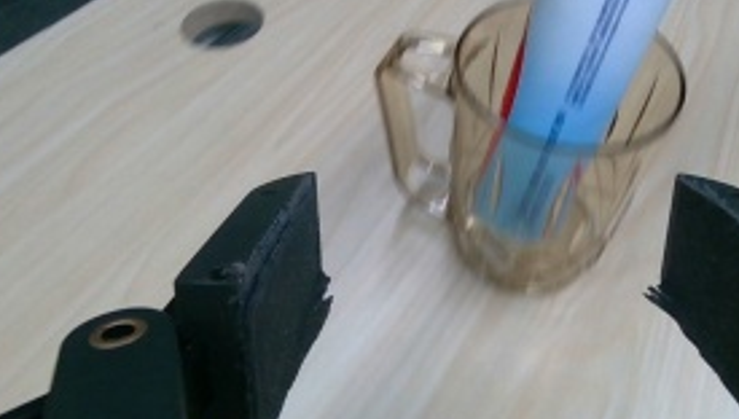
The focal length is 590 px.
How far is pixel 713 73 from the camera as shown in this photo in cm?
32.3

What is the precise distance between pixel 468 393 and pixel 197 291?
18.0cm

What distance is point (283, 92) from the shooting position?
1.079 feet

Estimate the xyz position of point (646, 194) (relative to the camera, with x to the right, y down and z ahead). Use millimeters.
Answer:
(138, -7, 277)

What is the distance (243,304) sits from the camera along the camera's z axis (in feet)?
0.23

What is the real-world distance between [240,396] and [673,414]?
0.666 ft

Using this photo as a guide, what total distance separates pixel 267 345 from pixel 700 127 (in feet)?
0.99

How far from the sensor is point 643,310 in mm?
242

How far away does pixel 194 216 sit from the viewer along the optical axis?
285mm

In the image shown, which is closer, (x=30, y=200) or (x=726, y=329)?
(x=726, y=329)

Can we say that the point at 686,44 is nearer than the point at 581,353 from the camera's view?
No

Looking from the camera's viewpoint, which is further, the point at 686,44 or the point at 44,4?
the point at 44,4

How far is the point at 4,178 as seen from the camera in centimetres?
30.5

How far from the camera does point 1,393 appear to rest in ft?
0.80

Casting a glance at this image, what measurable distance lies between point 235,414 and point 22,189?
0.27 metres

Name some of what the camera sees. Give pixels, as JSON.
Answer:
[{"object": "amber glass mug", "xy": [546, 216]}]

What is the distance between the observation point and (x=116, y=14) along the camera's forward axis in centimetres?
37.7

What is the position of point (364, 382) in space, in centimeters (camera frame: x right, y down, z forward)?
(-0.1, 6.8, 23.5)
